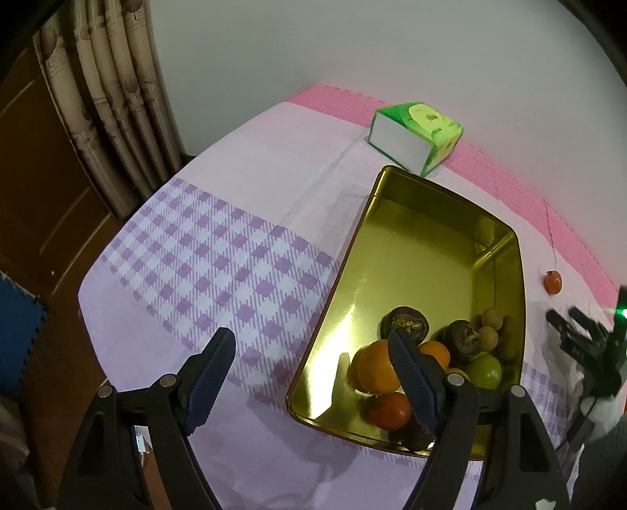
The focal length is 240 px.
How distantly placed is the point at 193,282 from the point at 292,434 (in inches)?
6.04

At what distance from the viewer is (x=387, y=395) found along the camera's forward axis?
14.5cm

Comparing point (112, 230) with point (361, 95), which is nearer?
point (361, 95)

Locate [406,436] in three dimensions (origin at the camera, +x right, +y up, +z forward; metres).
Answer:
(0.066, -0.118, 0.129)

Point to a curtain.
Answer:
(106,102)

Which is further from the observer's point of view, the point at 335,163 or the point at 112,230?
the point at 112,230

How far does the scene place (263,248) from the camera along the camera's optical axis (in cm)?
21.8

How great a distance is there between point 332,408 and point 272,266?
0.419 ft

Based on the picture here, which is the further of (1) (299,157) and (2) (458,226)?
(1) (299,157)

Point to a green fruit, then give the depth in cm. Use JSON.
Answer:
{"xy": [486, 371], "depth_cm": 14.7}

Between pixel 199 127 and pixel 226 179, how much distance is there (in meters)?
0.72

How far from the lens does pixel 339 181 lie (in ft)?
0.89

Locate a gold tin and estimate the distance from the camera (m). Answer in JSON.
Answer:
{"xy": [412, 251], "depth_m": 0.230}

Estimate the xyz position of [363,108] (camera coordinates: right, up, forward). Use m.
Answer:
(0.097, 0.299, 0.380)

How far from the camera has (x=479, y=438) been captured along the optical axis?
0.424 feet

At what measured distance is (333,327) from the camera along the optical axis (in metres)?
0.19

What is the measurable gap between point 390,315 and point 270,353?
3.90 inches

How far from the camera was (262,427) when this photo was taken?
14.9cm

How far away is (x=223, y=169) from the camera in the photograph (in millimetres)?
269

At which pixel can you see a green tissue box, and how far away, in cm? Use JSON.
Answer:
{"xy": [417, 135], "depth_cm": 25.0}

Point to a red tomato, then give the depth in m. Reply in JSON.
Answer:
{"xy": [392, 410], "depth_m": 0.138}

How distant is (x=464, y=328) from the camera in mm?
170
